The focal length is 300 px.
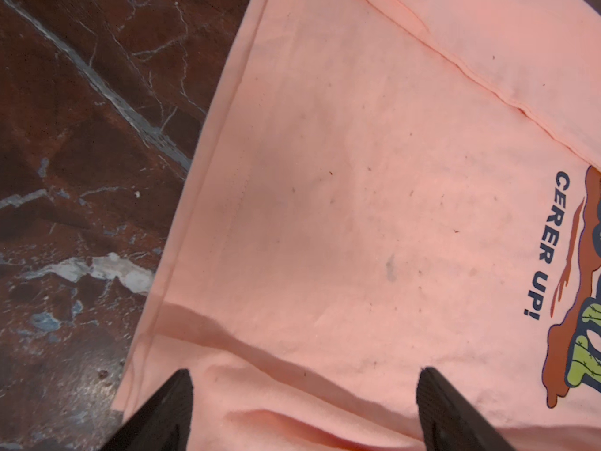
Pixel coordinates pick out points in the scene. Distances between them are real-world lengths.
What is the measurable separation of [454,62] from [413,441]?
8.80 inches

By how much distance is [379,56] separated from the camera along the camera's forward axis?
0.583ft

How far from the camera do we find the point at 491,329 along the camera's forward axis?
7.82 inches

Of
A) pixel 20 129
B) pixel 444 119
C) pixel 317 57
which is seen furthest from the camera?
pixel 444 119

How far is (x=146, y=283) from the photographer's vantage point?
147 millimetres

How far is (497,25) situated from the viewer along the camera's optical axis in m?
0.201

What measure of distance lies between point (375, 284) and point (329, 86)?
0.366 feet

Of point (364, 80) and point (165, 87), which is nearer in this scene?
point (165, 87)

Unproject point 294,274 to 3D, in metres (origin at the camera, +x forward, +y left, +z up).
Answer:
(0.165, 0.003, -0.025)

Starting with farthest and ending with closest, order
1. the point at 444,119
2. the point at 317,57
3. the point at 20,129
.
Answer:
the point at 444,119
the point at 317,57
the point at 20,129

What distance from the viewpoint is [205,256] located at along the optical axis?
153mm

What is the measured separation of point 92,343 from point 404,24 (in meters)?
0.237

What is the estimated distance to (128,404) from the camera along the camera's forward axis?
0.475 feet

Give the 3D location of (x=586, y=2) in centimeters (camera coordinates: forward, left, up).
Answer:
(22.6, -22.7, 16.5)

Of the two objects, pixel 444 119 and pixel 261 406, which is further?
pixel 444 119

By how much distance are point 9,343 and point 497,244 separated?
0.894 ft

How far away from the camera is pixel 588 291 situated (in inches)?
8.81

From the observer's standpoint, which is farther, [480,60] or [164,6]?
[480,60]

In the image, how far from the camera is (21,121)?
13.4 centimetres

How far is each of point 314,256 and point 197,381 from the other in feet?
0.274

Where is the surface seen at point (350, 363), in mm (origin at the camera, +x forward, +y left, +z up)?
(173, -29, -74)

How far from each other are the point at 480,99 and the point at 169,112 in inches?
7.72

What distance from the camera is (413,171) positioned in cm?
18.4
